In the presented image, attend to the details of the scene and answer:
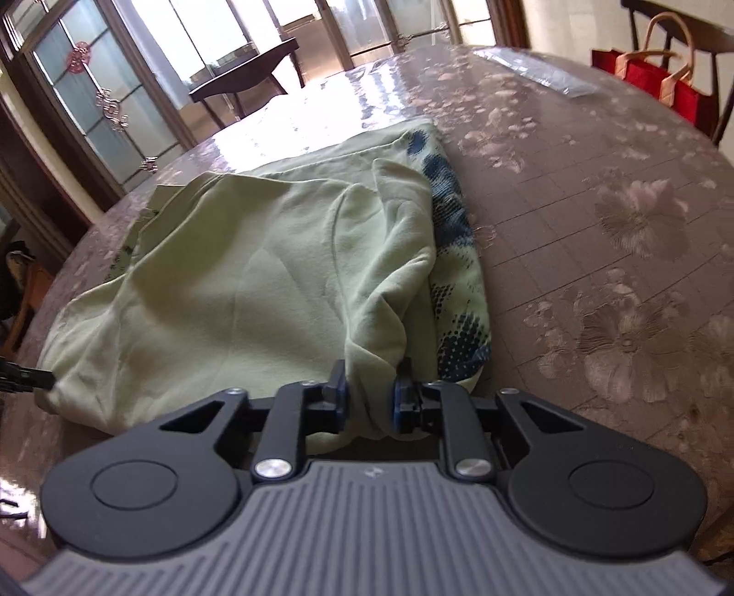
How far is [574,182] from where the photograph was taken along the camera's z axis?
22.8 centimetres

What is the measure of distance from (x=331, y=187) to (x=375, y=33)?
7.612 feet

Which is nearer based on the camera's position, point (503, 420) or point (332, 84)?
point (503, 420)

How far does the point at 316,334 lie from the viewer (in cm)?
17.6

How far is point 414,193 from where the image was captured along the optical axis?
197 mm

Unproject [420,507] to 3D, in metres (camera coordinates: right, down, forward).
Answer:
(0.008, 0.035, 0.047)

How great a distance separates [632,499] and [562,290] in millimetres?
160

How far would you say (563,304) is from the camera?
17.4 centimetres

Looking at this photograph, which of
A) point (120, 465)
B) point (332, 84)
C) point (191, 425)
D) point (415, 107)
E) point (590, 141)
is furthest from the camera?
point (332, 84)

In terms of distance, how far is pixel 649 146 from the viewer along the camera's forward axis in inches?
8.86

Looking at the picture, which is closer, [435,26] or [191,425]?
[191,425]

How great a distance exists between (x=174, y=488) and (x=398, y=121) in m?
0.414

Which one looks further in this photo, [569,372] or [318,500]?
[569,372]

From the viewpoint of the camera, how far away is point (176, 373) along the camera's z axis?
0.187 m

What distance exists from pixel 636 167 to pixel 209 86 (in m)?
1.378

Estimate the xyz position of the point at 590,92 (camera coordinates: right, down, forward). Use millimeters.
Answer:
(268, -247, 308)

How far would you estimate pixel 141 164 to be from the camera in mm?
2160

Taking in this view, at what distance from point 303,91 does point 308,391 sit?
72.0cm

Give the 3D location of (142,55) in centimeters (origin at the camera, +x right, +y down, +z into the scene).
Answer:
(-163.1, -167.0, 155.2)

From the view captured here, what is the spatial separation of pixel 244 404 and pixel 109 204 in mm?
3146

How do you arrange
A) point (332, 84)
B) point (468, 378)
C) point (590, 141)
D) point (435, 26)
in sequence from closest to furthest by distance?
point (468, 378), point (590, 141), point (332, 84), point (435, 26)

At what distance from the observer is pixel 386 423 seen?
0.113 meters

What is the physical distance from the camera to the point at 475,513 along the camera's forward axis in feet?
0.145
